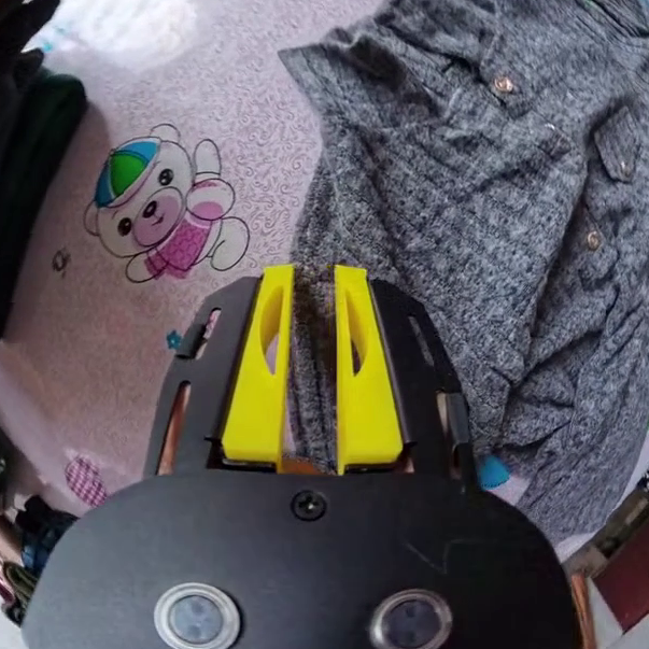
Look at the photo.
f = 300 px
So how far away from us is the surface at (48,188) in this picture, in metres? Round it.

0.19 metres

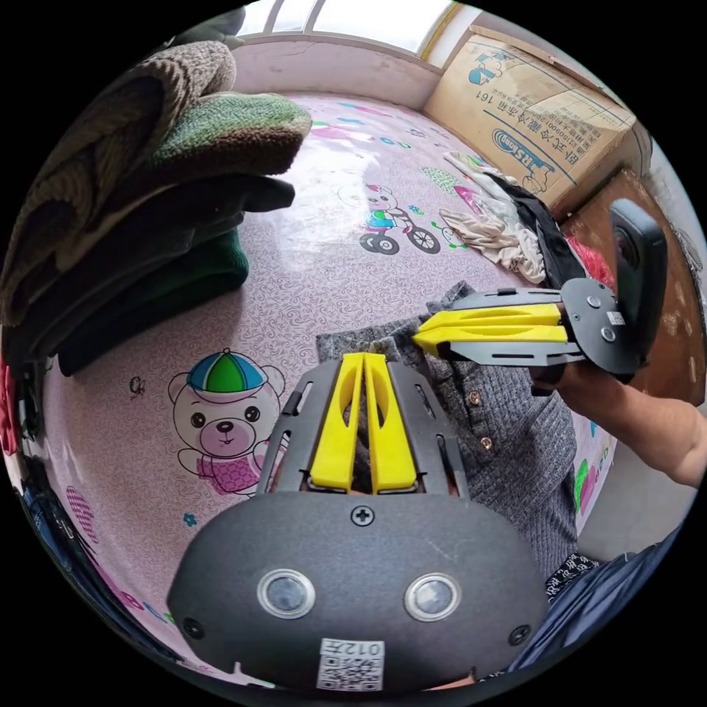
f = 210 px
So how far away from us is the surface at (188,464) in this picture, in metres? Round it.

0.13 metres

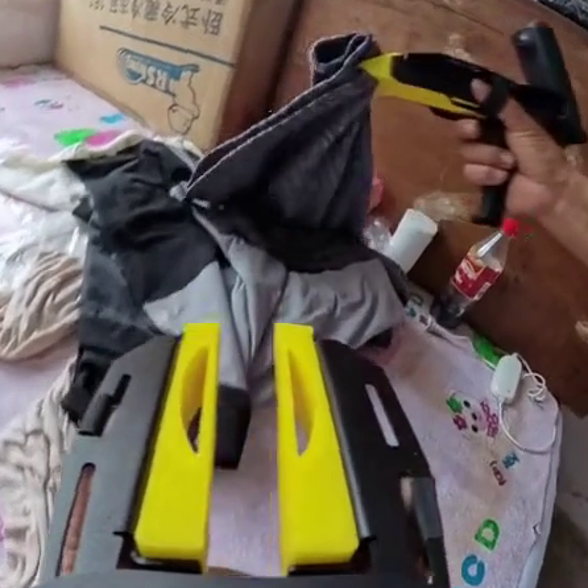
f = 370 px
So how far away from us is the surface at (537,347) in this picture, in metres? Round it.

0.77 metres

